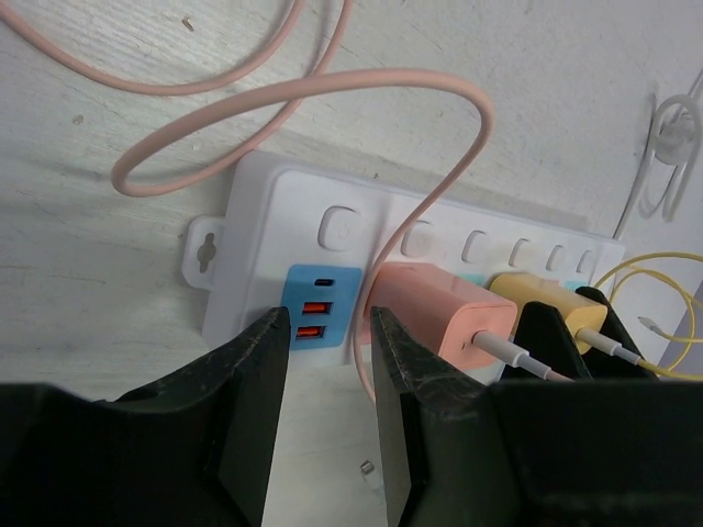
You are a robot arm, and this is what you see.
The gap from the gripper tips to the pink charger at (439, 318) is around 4 centimeters.
